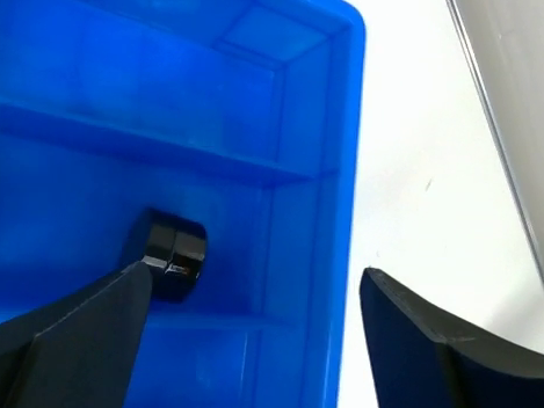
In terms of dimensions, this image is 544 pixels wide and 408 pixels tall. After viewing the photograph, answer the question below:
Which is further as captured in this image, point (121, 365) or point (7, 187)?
point (7, 187)

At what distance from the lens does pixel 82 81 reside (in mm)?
248

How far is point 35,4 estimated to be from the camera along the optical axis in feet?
0.778

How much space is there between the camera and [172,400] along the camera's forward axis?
0.258 metres

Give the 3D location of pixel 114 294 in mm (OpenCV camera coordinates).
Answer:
(-42, 24, 119)

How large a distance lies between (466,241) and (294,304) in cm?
24.2

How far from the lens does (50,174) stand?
234 mm

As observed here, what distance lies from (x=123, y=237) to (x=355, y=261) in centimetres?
17.6

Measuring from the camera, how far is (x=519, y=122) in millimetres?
491

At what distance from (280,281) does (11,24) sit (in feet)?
0.640

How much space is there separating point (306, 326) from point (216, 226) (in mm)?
86

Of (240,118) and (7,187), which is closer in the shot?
(7,187)

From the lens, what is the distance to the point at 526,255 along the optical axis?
47.6 centimetres

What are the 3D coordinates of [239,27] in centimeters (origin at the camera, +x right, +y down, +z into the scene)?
(-1.8, -10.0, 26.2)

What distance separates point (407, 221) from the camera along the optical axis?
1.246 feet

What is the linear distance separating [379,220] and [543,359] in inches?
11.47

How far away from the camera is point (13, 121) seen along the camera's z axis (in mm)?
201

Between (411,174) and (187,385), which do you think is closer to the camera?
(187,385)

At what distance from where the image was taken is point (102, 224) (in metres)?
0.246

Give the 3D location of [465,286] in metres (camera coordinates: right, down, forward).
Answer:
(0.179, 0.077, 0.416)

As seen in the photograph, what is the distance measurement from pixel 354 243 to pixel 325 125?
12.3 cm

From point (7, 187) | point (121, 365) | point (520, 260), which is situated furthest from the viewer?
point (520, 260)

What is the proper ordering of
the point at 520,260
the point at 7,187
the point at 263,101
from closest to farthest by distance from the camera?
the point at 7,187 → the point at 263,101 → the point at 520,260
